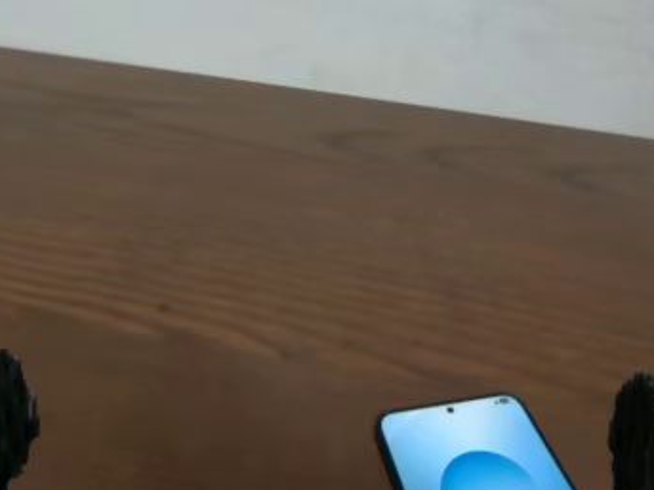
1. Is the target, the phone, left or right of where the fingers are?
right
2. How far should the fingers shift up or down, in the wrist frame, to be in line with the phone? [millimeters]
down: 152 millimetres
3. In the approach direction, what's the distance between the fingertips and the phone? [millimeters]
about 113 millimetres
